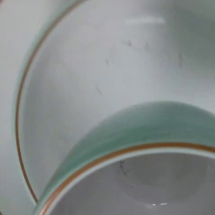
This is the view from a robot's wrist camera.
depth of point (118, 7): 21 cm
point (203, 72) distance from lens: 21 cm
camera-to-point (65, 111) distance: 22 cm
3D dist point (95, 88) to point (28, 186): 6 cm
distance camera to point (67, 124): 22 cm
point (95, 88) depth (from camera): 22 cm
